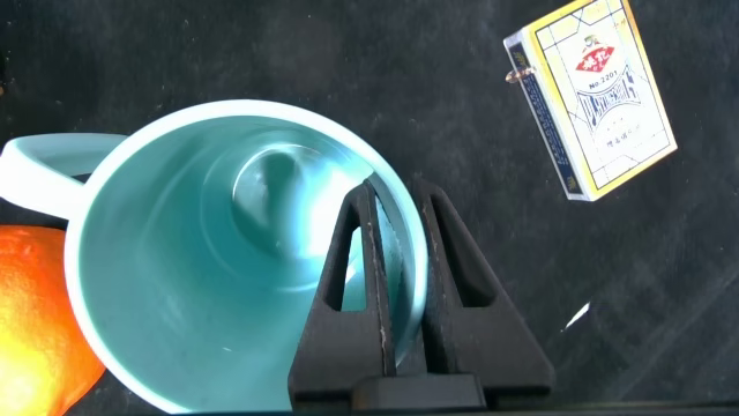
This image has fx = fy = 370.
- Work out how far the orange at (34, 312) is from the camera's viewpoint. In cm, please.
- Around 11.0 cm.
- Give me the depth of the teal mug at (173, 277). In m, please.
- I'd estimate 0.111 m.
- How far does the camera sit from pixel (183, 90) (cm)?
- It's about 16.1 cm away.
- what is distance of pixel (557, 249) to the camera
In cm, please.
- I'd say 21.4 cm.
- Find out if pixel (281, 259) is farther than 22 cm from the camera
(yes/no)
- No
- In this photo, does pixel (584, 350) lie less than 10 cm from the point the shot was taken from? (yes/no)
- No
